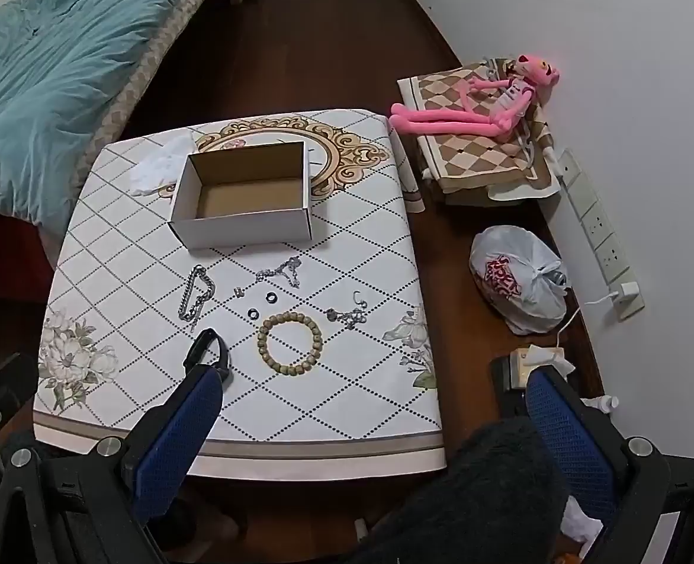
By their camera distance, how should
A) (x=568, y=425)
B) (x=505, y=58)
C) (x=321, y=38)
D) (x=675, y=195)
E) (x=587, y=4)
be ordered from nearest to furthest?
(x=568, y=425), (x=675, y=195), (x=587, y=4), (x=505, y=58), (x=321, y=38)

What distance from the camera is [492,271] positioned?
0.774 m

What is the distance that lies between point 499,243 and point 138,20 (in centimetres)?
115.1

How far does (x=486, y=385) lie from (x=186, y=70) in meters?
1.784

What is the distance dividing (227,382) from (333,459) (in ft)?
0.488

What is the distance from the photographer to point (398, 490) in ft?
2.351

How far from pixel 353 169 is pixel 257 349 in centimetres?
30.1

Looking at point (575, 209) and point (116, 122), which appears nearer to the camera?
point (116, 122)

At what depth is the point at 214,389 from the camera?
0.105 meters

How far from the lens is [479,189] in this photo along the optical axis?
0.843 meters

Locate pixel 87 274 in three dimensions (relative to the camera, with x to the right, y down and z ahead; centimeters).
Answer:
(-40.3, -0.7, 46.3)

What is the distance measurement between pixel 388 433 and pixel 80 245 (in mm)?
545

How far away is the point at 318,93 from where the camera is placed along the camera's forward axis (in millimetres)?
1294

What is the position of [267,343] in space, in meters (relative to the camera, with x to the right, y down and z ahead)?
(-0.094, 0.073, 0.422)

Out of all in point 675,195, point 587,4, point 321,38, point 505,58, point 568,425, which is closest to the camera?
point 568,425

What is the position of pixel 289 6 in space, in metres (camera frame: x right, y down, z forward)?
(-0.386, -1.660, 1.737)

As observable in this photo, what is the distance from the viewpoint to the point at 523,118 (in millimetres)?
847

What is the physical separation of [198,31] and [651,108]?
218.8cm

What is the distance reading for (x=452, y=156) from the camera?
857mm

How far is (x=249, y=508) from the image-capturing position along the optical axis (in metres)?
0.691

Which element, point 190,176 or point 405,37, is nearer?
point 190,176

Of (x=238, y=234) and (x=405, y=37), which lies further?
(x=405, y=37)

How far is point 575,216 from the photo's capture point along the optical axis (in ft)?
2.557
